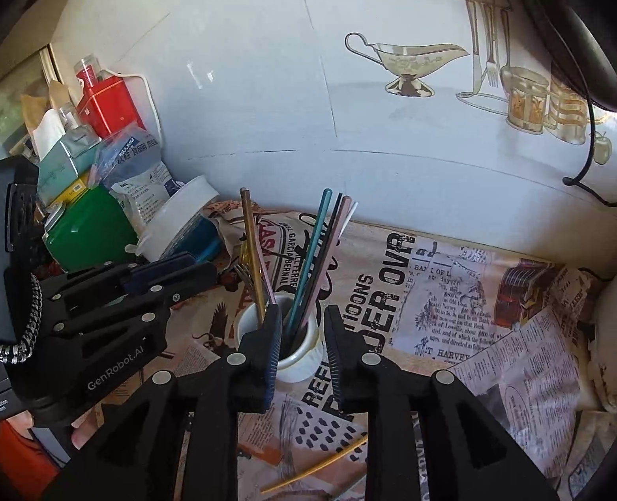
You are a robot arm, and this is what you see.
What's the range from the camera to point [298, 234], in mm? Tell me briefly. Answer: I'd estimate 455 millimetres.
How far is point [360, 195] from where the picture was taken, in mm? Tell me briefly. Answer: Somewhere near 358 millimetres.
Point [298, 234] and point [360, 195]: distance, in mm? Tell me briefly. Answer: Best guess: 148 millimetres.
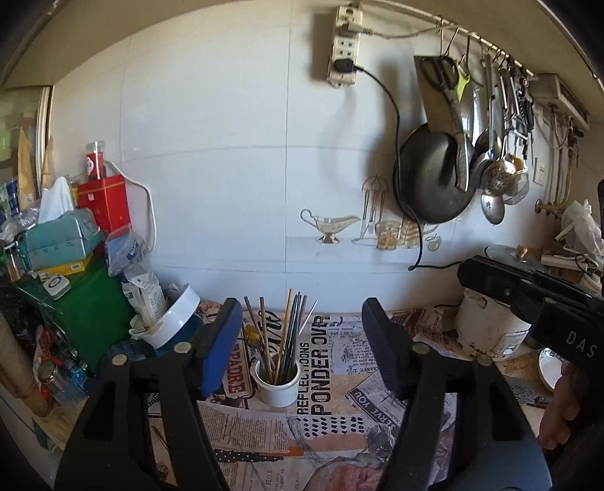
What's the range from the camera to point [490, 238], in mm? Tell me briefly. Answer: I'd estimate 539 millimetres.
How far is point [368, 158] from where the picture was taken, in mm? Tell me briefly. Answer: Somewhere near 463 millimetres.
Point [490, 238] and point [423, 114]: distance, in mm? Tell me briefly. Answer: Best guess: 429 millimetres.
